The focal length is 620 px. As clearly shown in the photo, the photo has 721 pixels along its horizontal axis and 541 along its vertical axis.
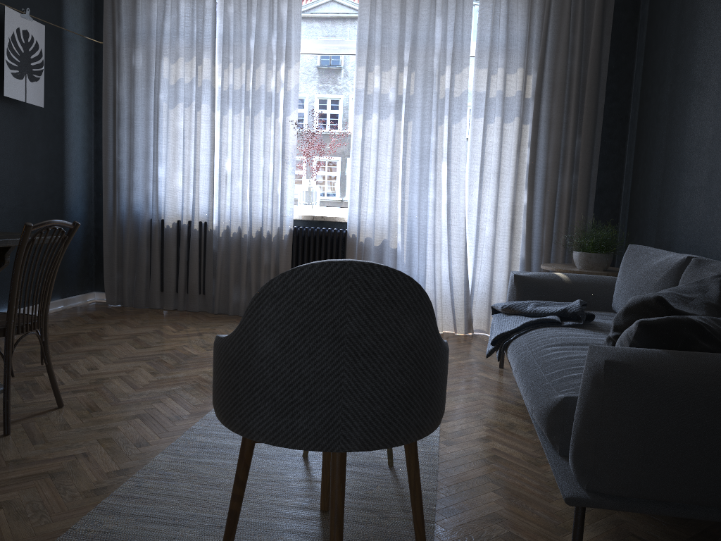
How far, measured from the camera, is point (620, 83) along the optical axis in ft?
15.2

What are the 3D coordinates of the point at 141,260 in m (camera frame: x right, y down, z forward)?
(-1.80, -0.16, 5.12)

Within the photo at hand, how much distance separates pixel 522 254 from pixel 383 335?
3494 mm

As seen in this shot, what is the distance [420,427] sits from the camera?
155cm

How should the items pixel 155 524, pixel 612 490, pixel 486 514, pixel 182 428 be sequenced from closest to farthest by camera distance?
pixel 612 490 < pixel 155 524 < pixel 486 514 < pixel 182 428

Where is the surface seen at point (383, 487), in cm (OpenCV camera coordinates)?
(8, 69, 208)

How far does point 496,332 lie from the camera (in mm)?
3119

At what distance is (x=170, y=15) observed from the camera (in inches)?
193

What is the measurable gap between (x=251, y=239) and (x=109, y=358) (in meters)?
1.68

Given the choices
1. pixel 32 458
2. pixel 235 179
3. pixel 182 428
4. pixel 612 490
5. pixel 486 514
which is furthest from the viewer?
pixel 235 179

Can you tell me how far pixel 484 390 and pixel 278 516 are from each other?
5.56 ft

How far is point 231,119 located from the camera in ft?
16.1

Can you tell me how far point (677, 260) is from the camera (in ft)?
8.63

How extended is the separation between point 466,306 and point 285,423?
136 inches

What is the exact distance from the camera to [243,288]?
197 inches

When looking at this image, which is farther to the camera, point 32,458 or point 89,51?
point 89,51

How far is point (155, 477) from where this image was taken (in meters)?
2.07

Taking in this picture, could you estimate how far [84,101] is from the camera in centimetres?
511

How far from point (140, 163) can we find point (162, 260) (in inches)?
32.0

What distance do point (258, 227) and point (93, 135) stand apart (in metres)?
1.67

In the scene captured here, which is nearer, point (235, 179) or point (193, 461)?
point (193, 461)

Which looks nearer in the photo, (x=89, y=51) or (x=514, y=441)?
(x=514, y=441)

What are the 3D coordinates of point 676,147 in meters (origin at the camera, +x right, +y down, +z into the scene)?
(1.84, -0.77, 3.63)
